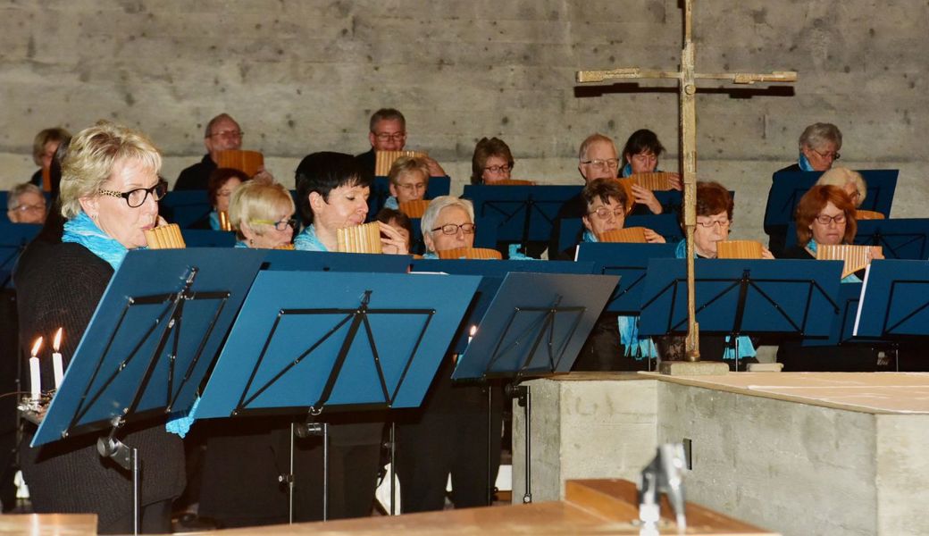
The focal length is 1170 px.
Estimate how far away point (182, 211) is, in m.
7.234
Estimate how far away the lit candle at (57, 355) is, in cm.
271.3
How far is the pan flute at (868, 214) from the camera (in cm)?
731.6
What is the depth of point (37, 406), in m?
2.680
